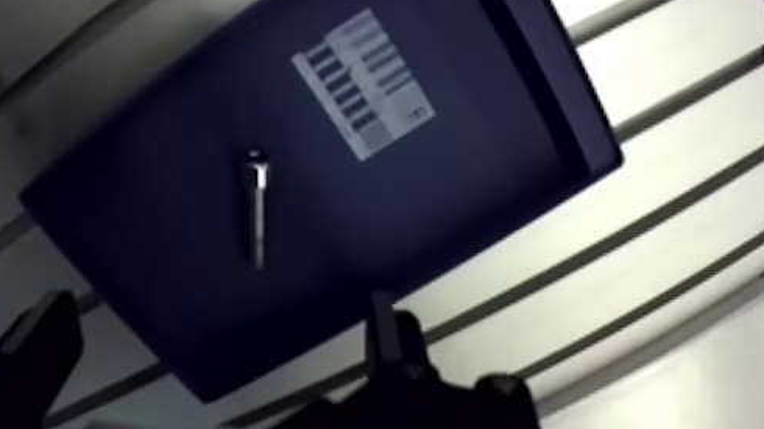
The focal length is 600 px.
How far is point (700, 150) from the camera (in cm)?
24.4
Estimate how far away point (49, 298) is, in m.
0.154
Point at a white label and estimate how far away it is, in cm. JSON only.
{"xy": [356, 74], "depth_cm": 22.3}
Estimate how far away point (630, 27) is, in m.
0.221
